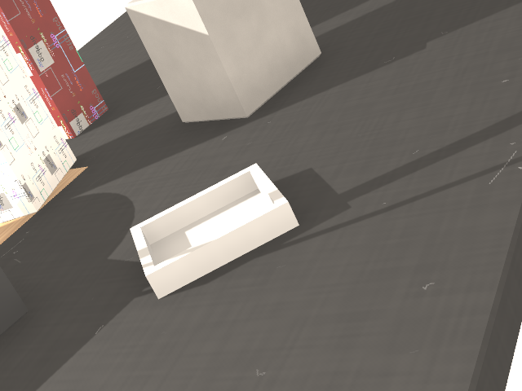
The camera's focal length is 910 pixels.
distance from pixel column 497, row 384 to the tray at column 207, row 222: 25.9 cm
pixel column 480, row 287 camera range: 42.3 cm
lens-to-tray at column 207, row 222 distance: 60.3 cm
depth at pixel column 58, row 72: 90.7 cm
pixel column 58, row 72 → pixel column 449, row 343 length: 61.2 cm
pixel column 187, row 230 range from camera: 60.6 cm
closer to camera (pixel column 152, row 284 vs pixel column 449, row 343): pixel column 449, row 343
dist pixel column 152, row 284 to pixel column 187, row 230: 7.3 cm
